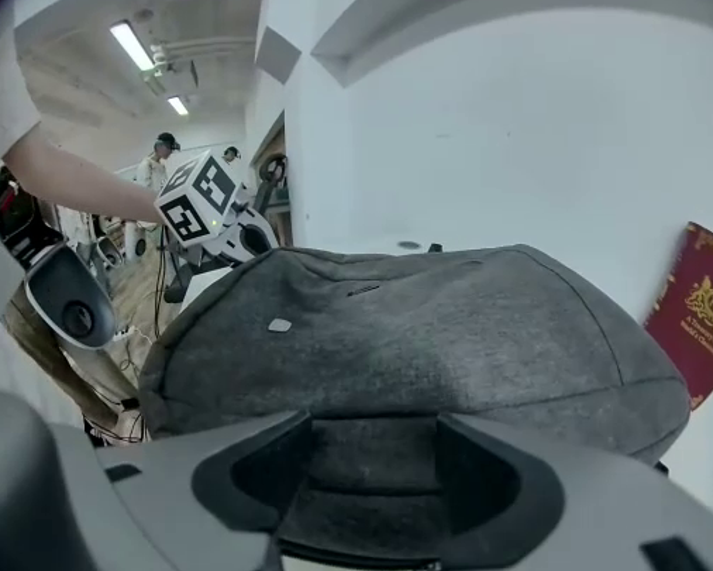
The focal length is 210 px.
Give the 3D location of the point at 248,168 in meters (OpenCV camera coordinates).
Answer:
(-2.246, -2.465, 3.975)

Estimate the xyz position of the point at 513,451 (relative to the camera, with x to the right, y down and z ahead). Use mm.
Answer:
(45, 47, 41)

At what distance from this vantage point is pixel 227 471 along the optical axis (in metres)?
0.038

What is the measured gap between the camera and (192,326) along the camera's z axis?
0.145 meters

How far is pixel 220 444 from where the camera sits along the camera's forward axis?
0.156 ft

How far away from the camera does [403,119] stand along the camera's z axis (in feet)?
1.853

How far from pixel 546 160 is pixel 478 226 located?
20.4 centimetres

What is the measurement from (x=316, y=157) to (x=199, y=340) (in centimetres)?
99.0

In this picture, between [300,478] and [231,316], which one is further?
[231,316]

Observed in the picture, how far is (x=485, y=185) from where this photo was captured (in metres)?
0.409

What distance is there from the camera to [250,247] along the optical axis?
31.3 cm

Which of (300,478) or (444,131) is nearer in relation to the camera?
(300,478)

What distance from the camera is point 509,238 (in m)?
0.390

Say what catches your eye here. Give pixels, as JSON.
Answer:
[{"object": "grey backpack", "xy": [410, 337]}]

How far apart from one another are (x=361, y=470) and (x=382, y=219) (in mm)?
800

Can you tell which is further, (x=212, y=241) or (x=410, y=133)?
(x=410, y=133)

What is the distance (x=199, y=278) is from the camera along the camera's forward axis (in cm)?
39.5

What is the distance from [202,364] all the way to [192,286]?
13.07 inches
